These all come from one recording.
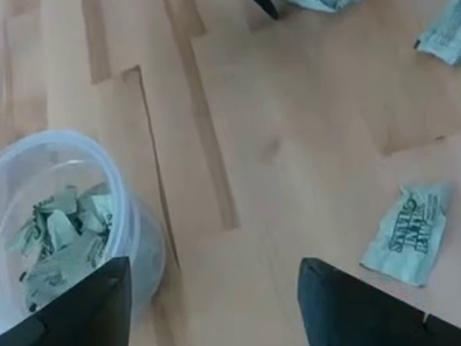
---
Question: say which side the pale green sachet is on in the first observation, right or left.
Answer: Right.

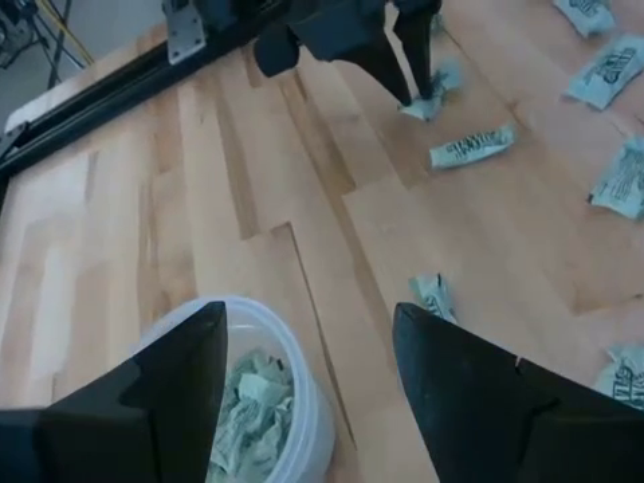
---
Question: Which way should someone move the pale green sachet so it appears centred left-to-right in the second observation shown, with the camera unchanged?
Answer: Left.

